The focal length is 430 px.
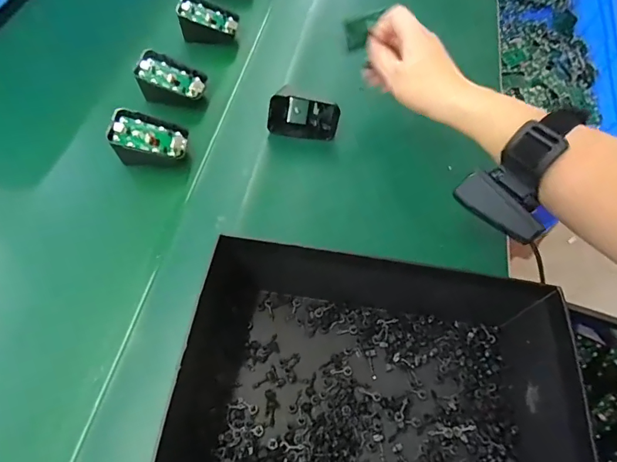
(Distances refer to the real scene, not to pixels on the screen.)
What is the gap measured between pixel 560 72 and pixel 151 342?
81.6cm

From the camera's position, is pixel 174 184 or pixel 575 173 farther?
pixel 174 184

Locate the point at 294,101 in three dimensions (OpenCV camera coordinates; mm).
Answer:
(-14, -129, 424)

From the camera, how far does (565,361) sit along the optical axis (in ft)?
0.873

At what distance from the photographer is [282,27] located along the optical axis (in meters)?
0.524

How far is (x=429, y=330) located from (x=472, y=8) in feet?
1.467

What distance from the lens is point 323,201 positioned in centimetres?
44.2

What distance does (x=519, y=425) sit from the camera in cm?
30.0

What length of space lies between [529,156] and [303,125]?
21.6 centimetres

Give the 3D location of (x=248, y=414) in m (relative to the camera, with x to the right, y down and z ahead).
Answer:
(-0.042, 0.130, 0.301)

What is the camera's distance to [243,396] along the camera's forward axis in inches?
12.11

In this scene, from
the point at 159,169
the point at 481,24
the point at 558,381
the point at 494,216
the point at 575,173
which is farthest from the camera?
the point at 481,24

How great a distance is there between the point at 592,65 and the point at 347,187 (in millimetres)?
639

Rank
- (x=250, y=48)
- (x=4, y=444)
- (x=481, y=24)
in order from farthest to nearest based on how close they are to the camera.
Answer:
(x=4, y=444) > (x=481, y=24) > (x=250, y=48)

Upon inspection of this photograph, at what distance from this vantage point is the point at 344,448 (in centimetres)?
29.0

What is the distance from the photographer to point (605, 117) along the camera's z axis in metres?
0.704

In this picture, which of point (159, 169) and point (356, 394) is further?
point (159, 169)

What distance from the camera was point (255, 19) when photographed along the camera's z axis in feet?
1.777

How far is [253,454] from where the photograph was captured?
0.283 metres

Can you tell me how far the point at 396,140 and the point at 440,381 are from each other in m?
0.244

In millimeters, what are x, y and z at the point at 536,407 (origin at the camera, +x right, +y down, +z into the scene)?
(153, 118, 285)

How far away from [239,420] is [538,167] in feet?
0.918

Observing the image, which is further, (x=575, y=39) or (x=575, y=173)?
(x=575, y=39)
